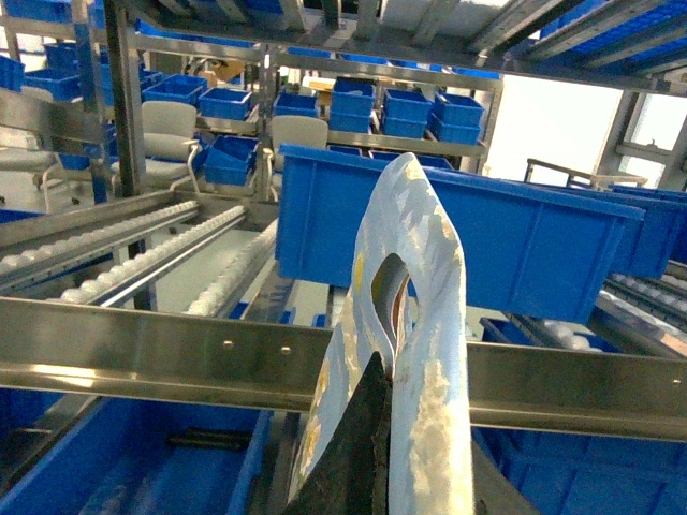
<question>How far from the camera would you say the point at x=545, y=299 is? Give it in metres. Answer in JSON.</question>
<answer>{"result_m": 0.594}</answer>
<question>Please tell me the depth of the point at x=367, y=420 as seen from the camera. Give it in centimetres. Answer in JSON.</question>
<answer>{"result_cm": 7.4}</answer>
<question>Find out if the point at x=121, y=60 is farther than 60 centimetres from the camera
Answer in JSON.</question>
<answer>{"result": true}</answer>
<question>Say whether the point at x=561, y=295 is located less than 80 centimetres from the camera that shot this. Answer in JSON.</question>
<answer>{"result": true}</answer>
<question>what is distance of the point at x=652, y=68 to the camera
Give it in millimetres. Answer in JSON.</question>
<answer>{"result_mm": 1092}</answer>
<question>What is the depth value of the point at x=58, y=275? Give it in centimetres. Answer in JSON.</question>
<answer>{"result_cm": 71.6}</answer>
